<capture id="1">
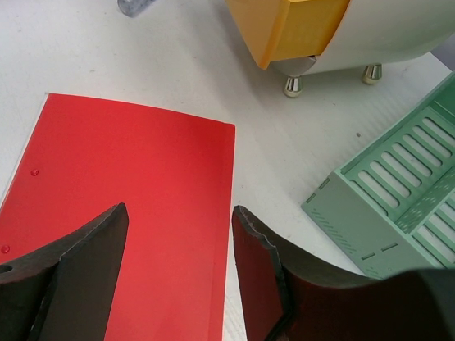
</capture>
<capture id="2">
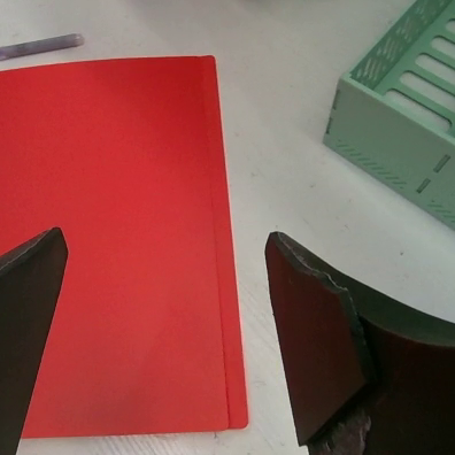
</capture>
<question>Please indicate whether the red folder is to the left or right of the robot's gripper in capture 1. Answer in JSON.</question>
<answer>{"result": "left"}</answer>
